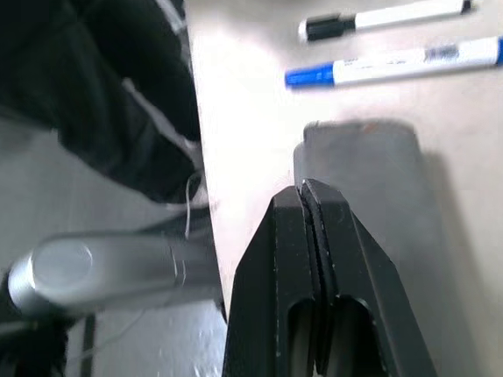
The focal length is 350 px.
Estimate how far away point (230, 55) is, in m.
0.264
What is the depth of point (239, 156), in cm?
21.7
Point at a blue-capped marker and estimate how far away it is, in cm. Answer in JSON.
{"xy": [490, 51], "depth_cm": 18.2}
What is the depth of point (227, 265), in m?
0.184
